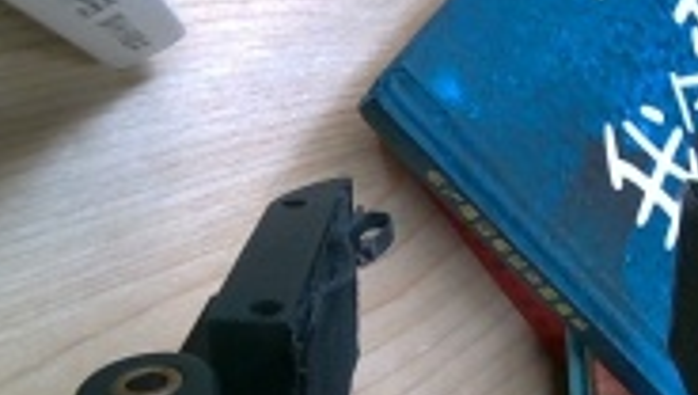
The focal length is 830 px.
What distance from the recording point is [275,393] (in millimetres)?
76

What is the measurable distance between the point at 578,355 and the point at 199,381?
121mm

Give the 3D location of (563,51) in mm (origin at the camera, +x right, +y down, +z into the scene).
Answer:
(47, -32, 177)

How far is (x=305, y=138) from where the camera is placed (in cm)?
17.7

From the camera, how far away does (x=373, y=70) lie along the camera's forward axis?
18.9 centimetres

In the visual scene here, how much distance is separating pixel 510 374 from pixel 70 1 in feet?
0.39

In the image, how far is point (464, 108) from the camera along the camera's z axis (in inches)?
6.37

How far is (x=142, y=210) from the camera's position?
159 millimetres

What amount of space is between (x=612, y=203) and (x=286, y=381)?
117mm

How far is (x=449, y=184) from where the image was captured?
0.520 ft

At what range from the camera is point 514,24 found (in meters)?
0.17

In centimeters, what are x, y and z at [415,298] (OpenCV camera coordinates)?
(1.5, 2.2, 17.9)

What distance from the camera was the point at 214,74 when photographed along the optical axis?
0.17m

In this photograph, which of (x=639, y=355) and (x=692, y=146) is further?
(x=692, y=146)

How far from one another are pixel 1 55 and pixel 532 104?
0.10 metres

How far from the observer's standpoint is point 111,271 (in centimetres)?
15.4

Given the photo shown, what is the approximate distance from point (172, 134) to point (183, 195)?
0.040 feet

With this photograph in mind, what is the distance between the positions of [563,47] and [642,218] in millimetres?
41

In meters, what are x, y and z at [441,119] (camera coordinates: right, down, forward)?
(0.018, -0.015, 0.159)
